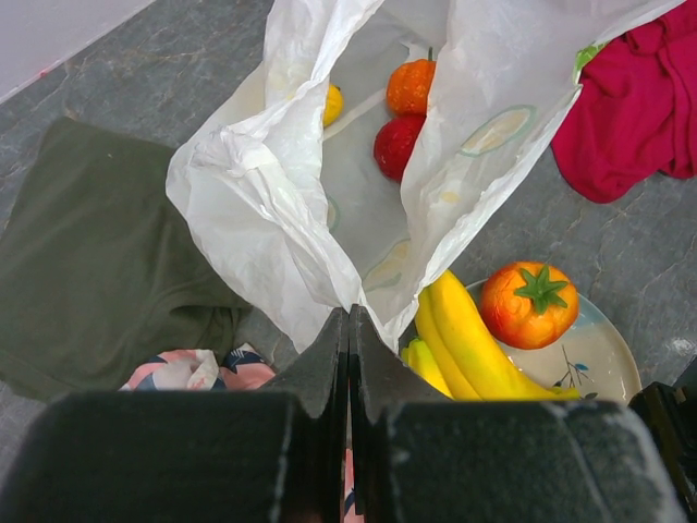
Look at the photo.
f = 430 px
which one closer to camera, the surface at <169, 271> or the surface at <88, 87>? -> The surface at <169, 271>
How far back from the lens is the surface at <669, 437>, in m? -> 0.251 meters
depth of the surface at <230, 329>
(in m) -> 0.391 meters
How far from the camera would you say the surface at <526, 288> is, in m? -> 0.345 meters
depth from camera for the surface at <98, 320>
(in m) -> 0.369 meters
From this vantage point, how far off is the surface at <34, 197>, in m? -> 0.402 meters
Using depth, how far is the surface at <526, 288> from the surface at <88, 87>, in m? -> 0.513 meters
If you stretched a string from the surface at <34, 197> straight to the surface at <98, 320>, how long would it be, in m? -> 0.144 meters
